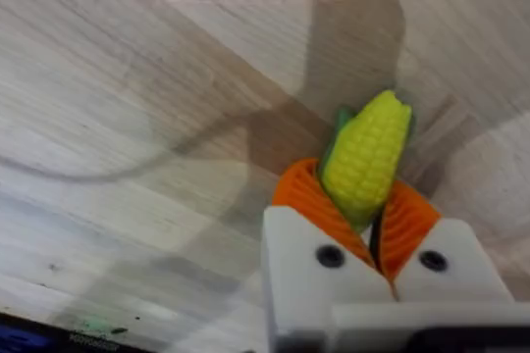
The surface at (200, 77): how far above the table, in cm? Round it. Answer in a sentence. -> Its height is 0 cm.
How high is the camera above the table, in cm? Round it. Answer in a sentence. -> It's 16 cm up.
